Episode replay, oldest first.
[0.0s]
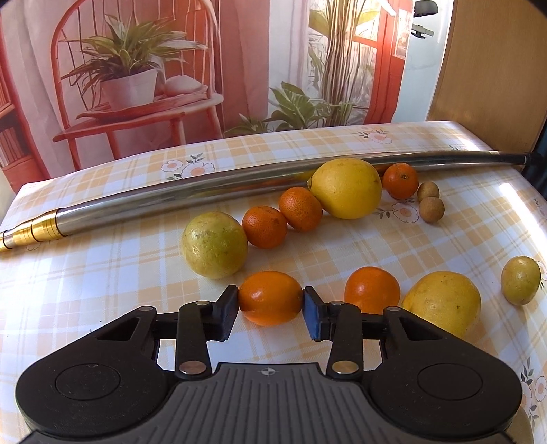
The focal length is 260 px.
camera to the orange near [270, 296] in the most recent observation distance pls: Depth: 13.6 cm.
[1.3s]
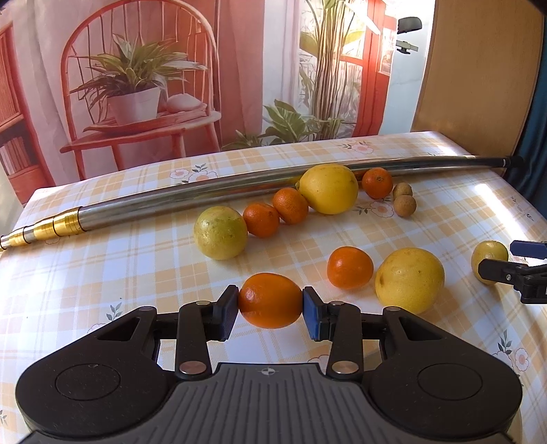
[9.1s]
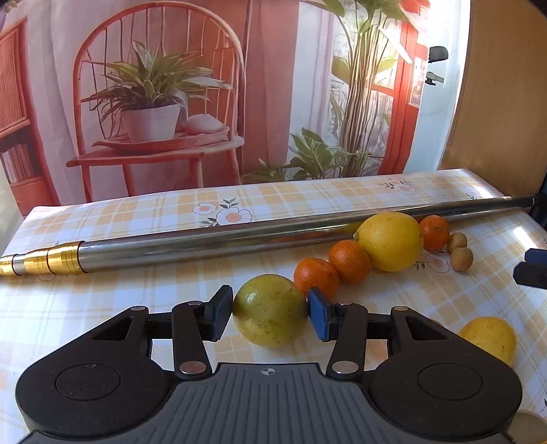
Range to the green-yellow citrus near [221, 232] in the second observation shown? I'd say 21.0 cm.
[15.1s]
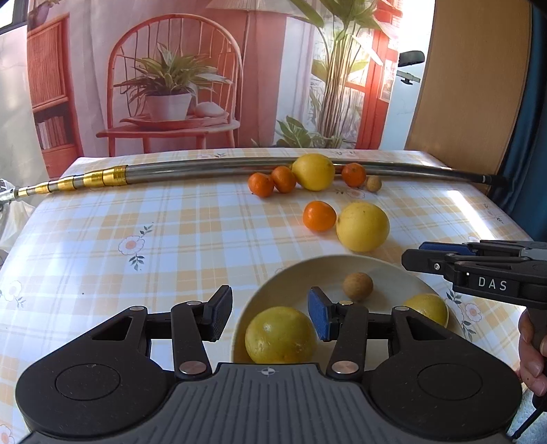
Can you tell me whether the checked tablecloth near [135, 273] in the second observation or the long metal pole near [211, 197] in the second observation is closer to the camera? Closer: the checked tablecloth
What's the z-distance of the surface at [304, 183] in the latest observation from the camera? Roughly 36.6 cm from the viewpoint.
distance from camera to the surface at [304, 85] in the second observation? Depth: 62.2 cm.
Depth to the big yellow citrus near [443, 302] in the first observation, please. About 12.2 cm from the camera.
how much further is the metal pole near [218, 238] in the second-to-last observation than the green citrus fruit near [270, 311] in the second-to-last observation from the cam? Depth difference is 9.0 cm.
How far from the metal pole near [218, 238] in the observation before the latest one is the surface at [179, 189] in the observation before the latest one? Somewhere around 46.7 cm.
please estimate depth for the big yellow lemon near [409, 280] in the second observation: Looks like 16.3 cm.
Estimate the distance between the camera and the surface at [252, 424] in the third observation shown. The depth is 4.1 cm.
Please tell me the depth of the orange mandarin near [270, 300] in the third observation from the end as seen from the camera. Roughly 13.4 cm from the viewpoint.
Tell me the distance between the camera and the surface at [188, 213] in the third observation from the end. Around 27.4 cm.
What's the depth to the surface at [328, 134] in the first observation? Close to 35.6 cm.
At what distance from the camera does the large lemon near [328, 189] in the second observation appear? Somewhere near 25.0 cm.
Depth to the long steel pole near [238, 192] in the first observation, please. Estimated at 23.6 cm.
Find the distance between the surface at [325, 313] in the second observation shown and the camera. It's 10.7 cm away.
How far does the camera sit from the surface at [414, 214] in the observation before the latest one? Somewhere near 26.6 cm.
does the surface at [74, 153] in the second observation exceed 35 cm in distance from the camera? Yep
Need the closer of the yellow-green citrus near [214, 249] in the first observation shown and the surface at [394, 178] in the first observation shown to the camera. The yellow-green citrus near [214, 249] in the first observation shown is closer to the camera.
